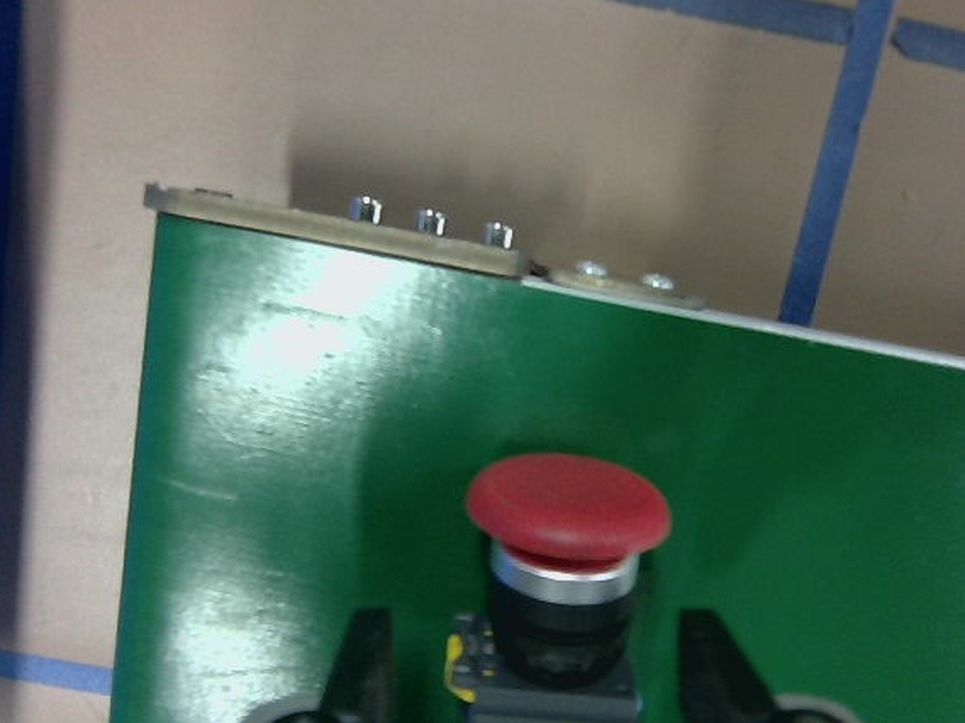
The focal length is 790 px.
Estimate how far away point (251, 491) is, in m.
0.174
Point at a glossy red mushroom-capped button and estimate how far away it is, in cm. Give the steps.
Location: (553, 506)
Edge pixels: (468, 507), (667, 507)
Size in the image = 667 − 468 = 199 px
Actual size ≈ 4.0 cm
Distance = focal length × actual size ÷ size in the image = 790 × 4.0 ÷ 199 = 15.9 cm
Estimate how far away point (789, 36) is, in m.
0.220
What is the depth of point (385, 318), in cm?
16.6
